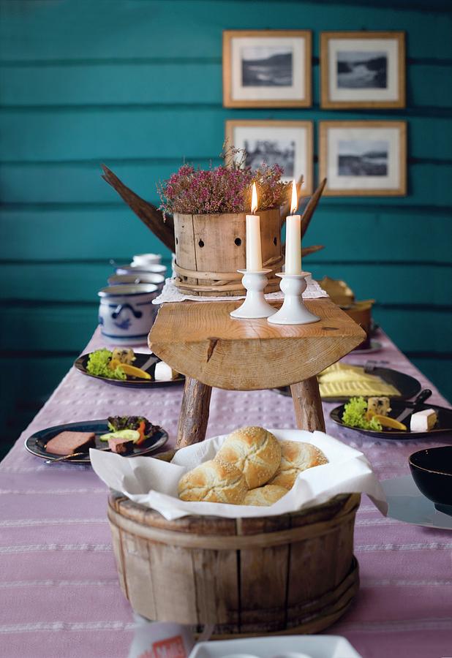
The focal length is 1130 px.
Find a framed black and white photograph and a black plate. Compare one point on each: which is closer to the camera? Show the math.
Framed black and white photograph: at (267, 69), depth ~ 378.8 cm
Black plate: at (385, 375), depth ~ 238.2 cm
Compare the depths: 238.2 < 378.8
Closer to the camera: black plate
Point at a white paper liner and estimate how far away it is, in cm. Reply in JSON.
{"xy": [302, 495], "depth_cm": 136.6}
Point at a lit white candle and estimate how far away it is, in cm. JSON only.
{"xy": [293, 237], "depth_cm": 171.8}
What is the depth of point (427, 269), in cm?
391.5
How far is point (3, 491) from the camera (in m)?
1.783
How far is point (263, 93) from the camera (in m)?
3.798
